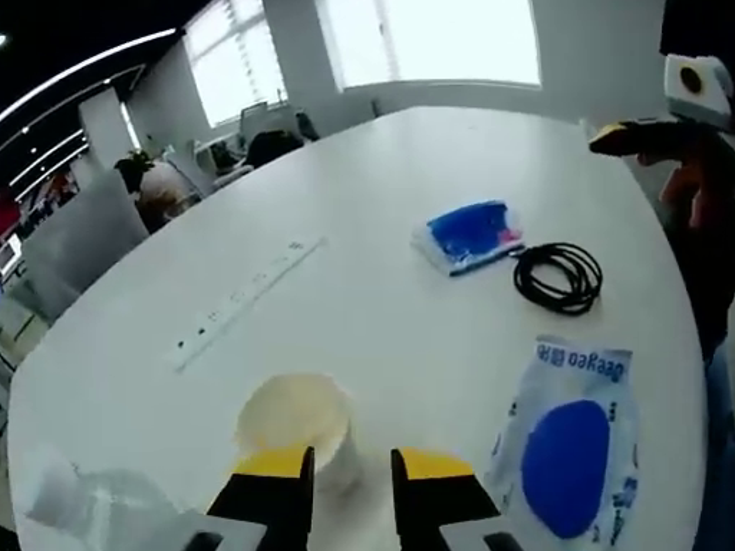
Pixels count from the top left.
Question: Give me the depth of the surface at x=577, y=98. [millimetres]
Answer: The distance between the lens and the surface at x=577, y=98 is 1414 millimetres.

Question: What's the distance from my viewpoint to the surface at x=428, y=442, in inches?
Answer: In this image, the depth of the surface at x=428, y=442 is roughly 8.2 inches.

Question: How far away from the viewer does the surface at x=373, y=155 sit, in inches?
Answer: The surface at x=373, y=155 has a depth from the camera of 31.1 inches.

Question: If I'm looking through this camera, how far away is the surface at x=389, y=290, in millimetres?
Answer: Seen from the camera, the surface at x=389, y=290 lies at a depth of 354 millimetres.

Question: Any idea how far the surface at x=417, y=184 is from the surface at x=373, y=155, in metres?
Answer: The vector from the surface at x=417, y=184 to the surface at x=373, y=155 has a length of 0.269 metres.

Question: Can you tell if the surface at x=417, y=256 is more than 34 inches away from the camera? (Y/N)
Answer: N

